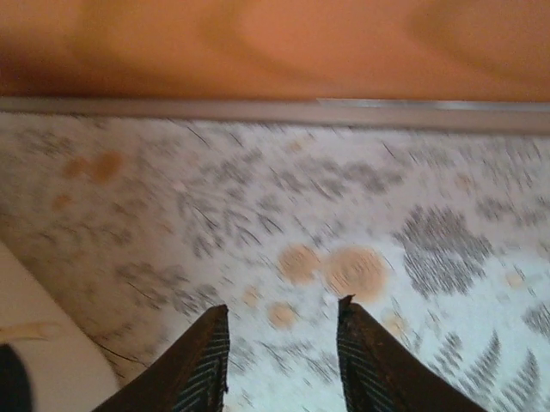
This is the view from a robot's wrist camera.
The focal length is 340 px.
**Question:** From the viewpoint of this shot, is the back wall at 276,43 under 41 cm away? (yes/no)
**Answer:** yes

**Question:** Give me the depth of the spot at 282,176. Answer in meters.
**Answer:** 0.275 m

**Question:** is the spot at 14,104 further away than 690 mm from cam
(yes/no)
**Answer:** no

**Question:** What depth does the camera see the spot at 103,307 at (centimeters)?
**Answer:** 26.7 cm

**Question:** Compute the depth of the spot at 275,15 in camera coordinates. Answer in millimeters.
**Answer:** 246 mm

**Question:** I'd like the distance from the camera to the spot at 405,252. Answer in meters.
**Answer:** 0.226 m

